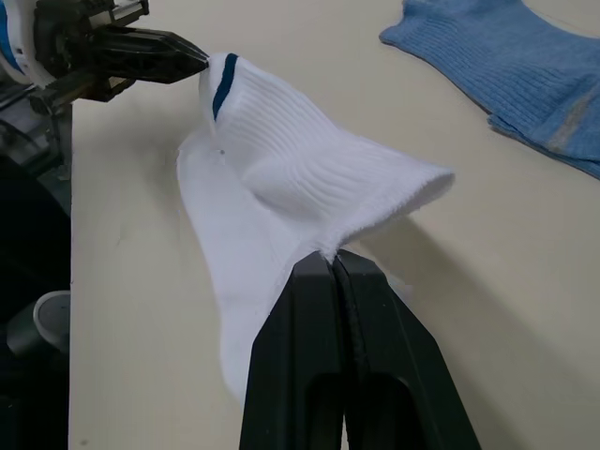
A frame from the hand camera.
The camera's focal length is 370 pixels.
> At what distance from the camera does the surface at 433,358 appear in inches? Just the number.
2.4
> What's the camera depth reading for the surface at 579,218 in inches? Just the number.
6.9
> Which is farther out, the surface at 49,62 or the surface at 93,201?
surface at 93,201
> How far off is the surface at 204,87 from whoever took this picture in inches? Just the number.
9.0
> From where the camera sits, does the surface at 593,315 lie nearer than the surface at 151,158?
Yes.
